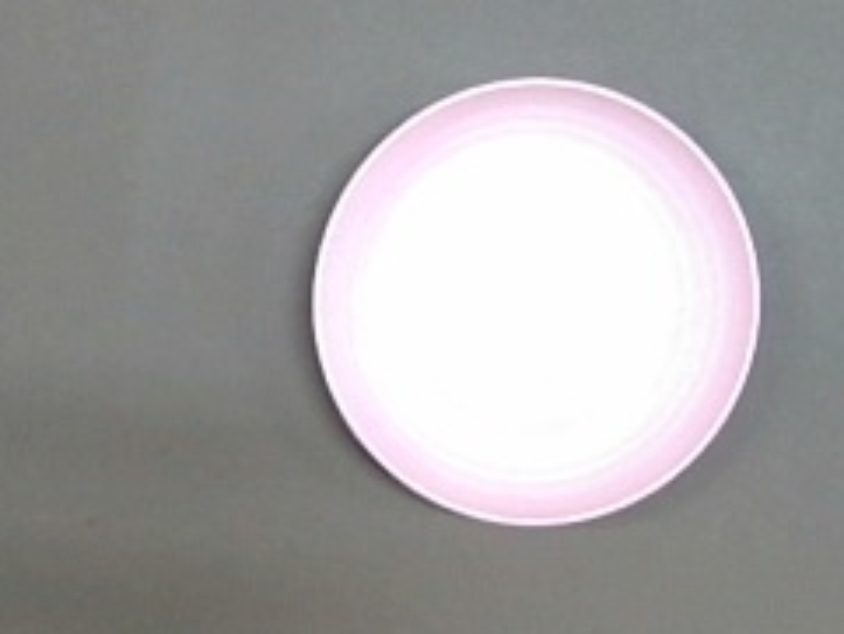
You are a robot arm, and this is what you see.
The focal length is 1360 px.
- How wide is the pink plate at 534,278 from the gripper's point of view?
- ~19.7 cm
